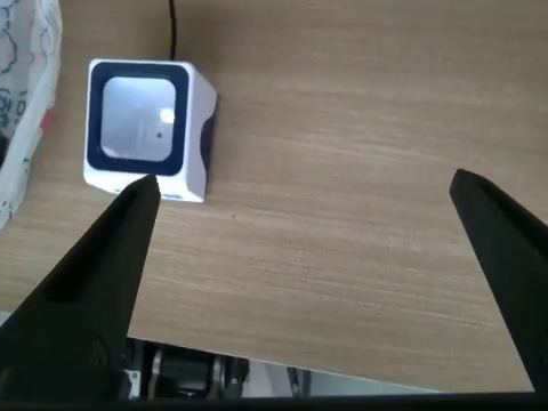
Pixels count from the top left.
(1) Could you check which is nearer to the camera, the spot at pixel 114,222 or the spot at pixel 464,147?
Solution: spot at pixel 114,222
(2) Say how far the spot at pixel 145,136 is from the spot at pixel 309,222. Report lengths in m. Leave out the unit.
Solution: 0.163
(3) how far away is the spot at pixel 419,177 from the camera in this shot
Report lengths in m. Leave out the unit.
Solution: 0.340
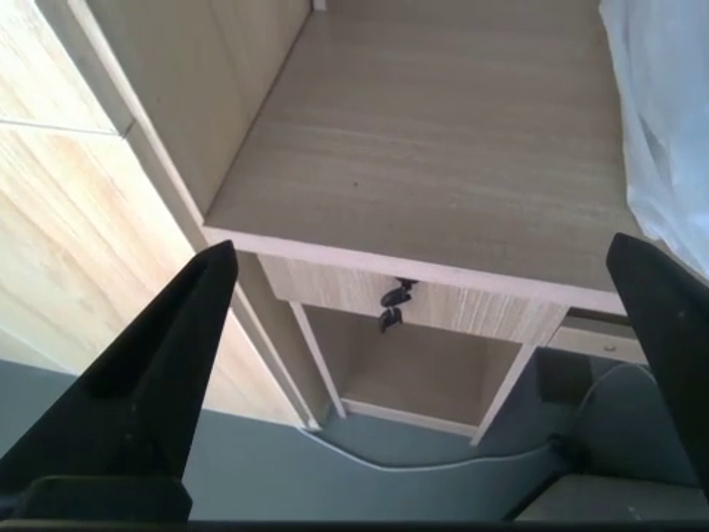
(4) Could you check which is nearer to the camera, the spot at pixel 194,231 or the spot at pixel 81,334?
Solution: spot at pixel 194,231
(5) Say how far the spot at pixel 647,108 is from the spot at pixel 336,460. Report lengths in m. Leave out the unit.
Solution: 0.865
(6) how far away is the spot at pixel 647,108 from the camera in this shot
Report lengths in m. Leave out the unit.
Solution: 0.382
